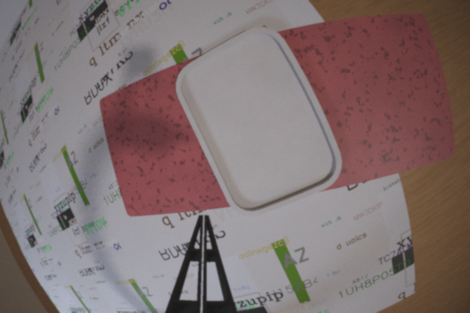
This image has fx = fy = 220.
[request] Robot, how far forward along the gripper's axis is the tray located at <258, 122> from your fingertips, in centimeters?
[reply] The along-axis distance from the fingertips to the tray located at <258, 122> works out to 17.0 cm.
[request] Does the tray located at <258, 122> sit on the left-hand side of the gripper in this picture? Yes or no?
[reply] No
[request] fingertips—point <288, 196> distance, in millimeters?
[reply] Straight-line range from the fingertips to point <288, 196>: 189 mm.
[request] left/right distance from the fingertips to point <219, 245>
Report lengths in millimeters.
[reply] Taken left-right from the claw, point <219, 245> is located 22 mm to the right.
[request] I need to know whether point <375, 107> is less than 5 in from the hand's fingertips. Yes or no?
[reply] No
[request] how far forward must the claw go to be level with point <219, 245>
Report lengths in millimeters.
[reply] Depth-wise, along the approach, point <219, 245> lies in front of the fingers by 143 mm.
